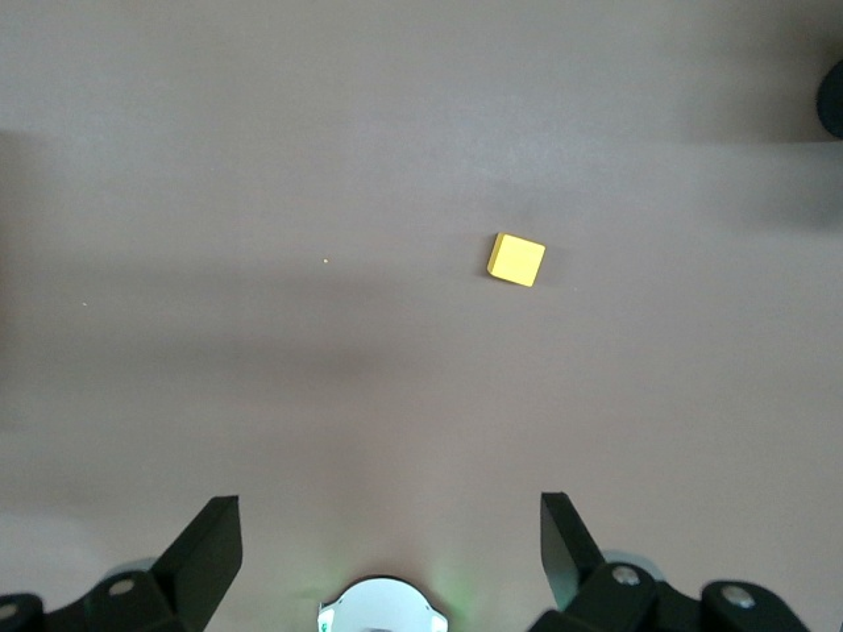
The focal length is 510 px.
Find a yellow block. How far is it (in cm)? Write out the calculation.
Position in the image: (516, 257)
Edge pixels: (493, 253), (538, 266)
Span in the image = sqrt((538 - 493)^2 + (266 - 253)^2) = 47 px
Actual span ≈ 5.4 cm
Depth = focal length * actual span / span in the image = 510 * 5.4 / 47 = 58.6 cm
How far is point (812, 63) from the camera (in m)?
0.570
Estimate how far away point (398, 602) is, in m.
0.705
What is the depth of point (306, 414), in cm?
67.8
